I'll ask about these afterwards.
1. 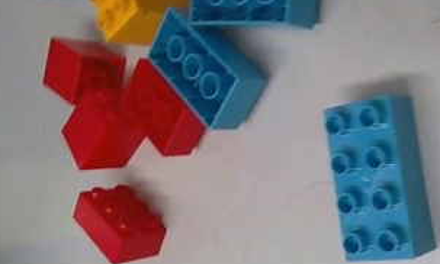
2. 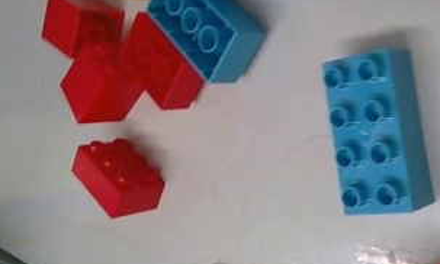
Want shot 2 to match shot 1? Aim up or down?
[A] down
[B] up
[B]
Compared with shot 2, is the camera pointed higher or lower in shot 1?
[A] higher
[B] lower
[A]
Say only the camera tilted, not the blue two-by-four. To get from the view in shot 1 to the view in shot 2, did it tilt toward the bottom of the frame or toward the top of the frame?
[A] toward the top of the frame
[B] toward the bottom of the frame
[B]
